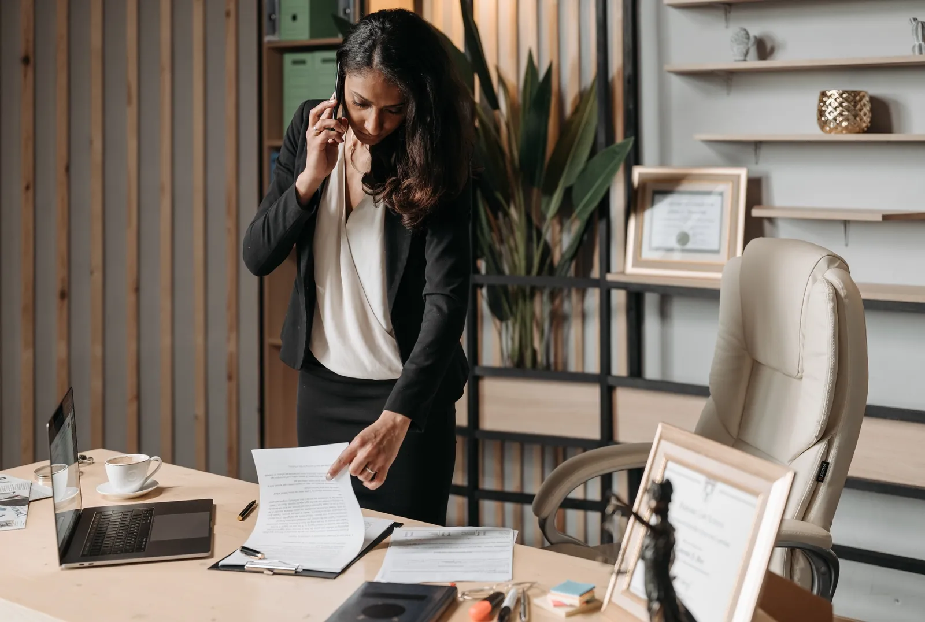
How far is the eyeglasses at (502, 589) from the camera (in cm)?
130.1
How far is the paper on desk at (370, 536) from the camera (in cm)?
151.0
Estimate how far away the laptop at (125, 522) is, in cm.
151.3
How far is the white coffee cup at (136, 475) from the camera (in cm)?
173.4
